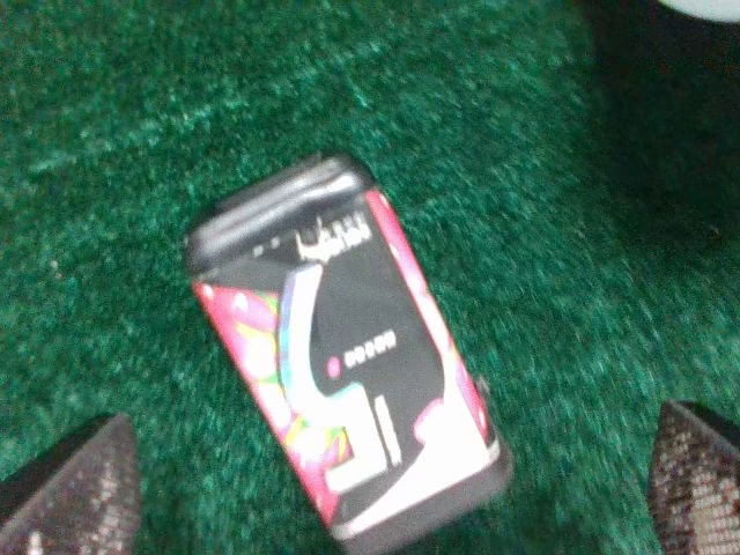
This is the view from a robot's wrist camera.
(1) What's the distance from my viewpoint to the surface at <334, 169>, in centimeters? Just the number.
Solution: 13.3
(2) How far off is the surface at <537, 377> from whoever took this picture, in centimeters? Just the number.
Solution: 19.3
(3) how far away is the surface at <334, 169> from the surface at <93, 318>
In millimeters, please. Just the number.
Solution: 77
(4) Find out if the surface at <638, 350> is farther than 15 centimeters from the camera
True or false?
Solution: true
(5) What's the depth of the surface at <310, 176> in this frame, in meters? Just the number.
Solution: 0.133
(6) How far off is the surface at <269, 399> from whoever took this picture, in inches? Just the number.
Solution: 5.5
